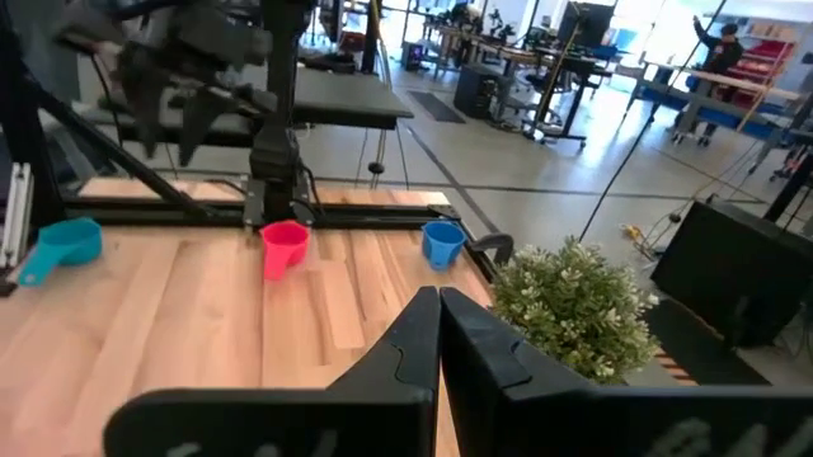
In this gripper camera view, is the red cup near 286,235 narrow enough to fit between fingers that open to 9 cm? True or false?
true
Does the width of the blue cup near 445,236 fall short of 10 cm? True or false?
true
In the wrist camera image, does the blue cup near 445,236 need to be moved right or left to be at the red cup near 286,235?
left
